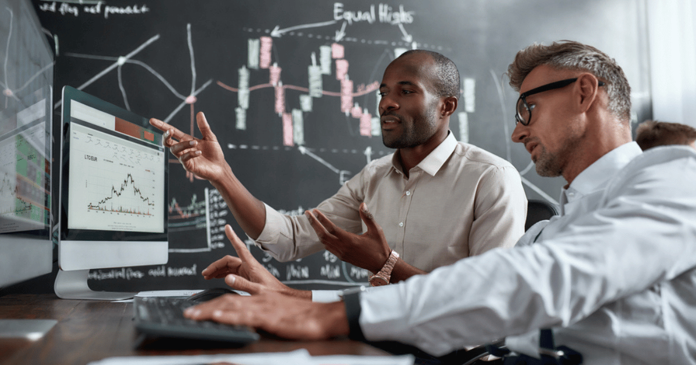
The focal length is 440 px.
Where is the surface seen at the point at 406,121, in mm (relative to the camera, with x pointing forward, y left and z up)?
(1752, -232, 239)

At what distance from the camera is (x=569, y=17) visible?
2.76 metres

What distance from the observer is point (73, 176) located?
1.11 m

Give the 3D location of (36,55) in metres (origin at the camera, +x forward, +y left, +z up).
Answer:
(1.12, 0.79, 0.32)

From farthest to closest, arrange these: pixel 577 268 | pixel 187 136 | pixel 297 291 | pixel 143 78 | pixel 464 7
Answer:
pixel 464 7 > pixel 143 78 > pixel 187 136 > pixel 297 291 > pixel 577 268

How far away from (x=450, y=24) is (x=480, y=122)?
0.59 m

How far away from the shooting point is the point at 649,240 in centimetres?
64

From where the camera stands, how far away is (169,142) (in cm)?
134

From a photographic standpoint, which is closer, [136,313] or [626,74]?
[136,313]

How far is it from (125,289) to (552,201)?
2.31 m

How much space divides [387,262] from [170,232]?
1.23m

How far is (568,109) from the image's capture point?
104 centimetres

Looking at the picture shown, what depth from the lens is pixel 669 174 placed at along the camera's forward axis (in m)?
0.71

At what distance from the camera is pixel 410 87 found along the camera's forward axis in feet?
5.82

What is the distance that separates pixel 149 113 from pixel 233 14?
2.16ft

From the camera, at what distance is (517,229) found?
148 cm

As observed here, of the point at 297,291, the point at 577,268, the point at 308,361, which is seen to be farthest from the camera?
the point at 297,291

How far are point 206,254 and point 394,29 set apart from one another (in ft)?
5.13

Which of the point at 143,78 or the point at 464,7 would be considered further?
the point at 464,7

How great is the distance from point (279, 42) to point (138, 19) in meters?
0.68

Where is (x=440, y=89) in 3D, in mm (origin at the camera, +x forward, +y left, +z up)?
(1826, -380, 382)

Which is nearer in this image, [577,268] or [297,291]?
[577,268]

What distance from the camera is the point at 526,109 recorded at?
3.68 feet
